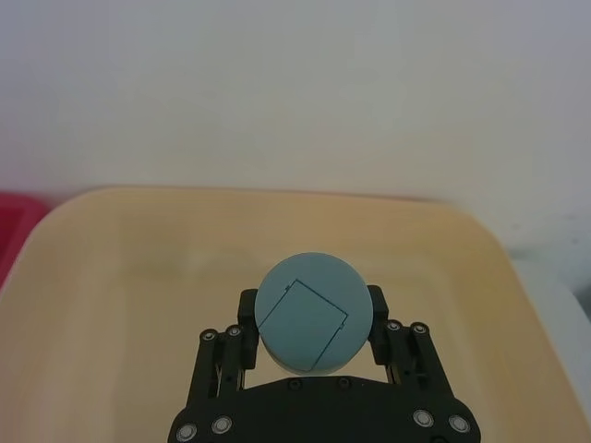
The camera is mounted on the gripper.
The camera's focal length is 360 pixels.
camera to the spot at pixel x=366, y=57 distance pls 20.8 centimetres.
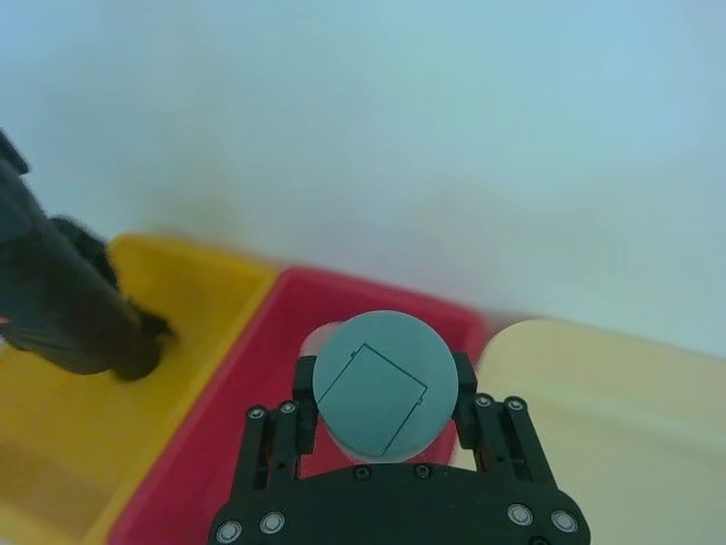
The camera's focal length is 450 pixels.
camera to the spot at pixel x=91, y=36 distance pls 32.2 centimetres.
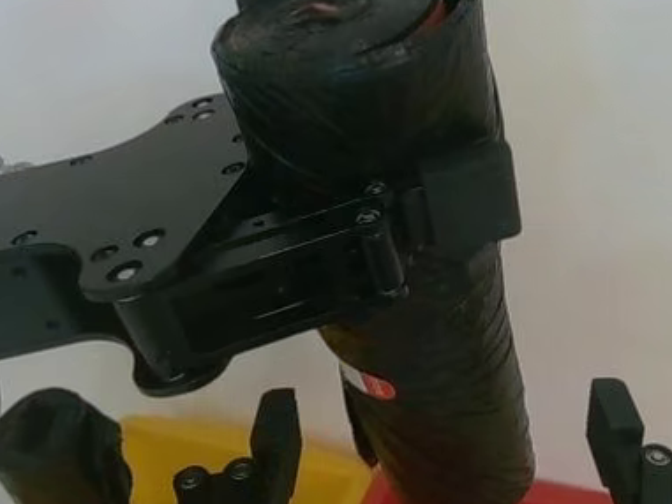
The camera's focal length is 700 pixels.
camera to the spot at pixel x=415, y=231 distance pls 13.4 centimetres.
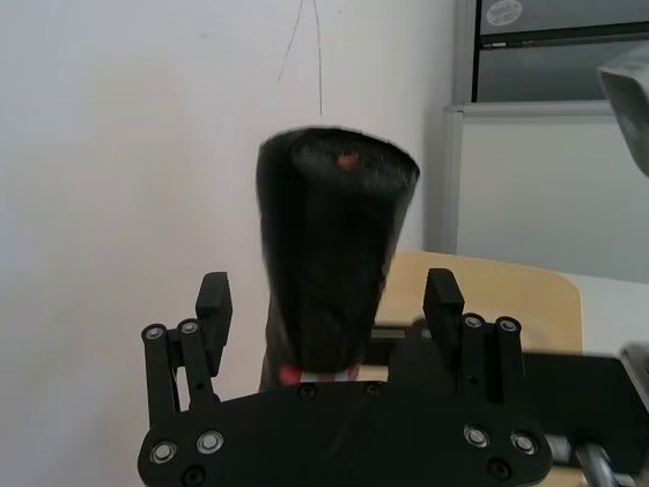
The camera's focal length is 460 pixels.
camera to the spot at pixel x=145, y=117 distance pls 25.5 centimetres.
